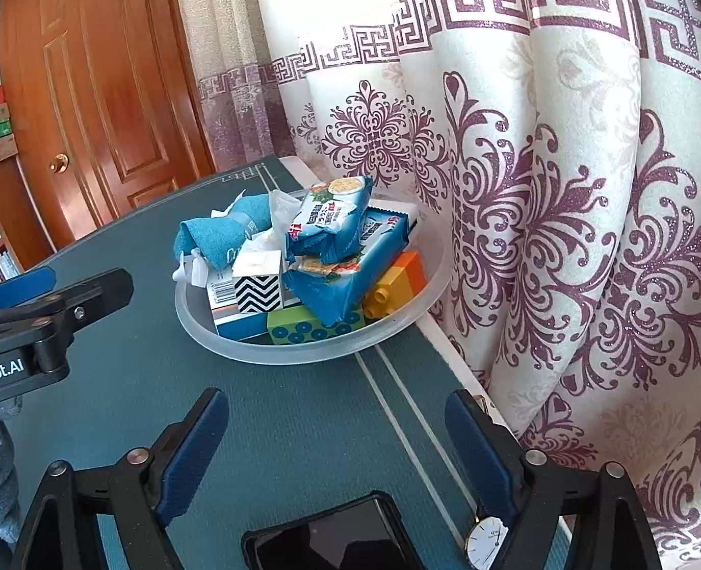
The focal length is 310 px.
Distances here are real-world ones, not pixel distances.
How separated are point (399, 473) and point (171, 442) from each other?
0.12 metres

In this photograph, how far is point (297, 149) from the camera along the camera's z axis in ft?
1.78

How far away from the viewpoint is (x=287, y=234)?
0.18 metres

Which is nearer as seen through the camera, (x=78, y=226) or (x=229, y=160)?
(x=229, y=160)

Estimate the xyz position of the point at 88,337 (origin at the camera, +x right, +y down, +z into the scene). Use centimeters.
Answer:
(-28.1, 5.1, 24.6)

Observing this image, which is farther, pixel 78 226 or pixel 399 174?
pixel 78 226

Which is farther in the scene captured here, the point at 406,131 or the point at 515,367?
the point at 406,131

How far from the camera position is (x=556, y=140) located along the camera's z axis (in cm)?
8.1

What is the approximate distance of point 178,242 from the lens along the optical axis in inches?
8.32

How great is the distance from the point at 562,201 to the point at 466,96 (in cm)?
6.0

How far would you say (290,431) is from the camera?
0.16 metres

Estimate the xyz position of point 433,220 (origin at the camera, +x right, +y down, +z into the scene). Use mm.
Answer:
(70, -55, 254)

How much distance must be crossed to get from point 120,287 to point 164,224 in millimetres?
375

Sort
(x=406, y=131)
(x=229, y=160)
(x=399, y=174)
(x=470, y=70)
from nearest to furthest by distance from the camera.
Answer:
1. (x=470, y=70)
2. (x=406, y=131)
3. (x=399, y=174)
4. (x=229, y=160)

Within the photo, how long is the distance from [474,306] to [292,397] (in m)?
0.12

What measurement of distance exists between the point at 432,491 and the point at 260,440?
0.10 meters

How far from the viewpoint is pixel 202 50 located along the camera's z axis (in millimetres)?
458

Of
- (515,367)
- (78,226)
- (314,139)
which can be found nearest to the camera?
(515,367)

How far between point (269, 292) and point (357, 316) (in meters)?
0.06

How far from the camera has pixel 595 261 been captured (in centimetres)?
8.9

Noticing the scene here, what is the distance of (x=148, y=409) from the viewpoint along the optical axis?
17.8 cm

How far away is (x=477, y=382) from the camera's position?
6.83 inches

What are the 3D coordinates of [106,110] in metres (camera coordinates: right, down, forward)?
(-0.803, -0.608, 0.692)
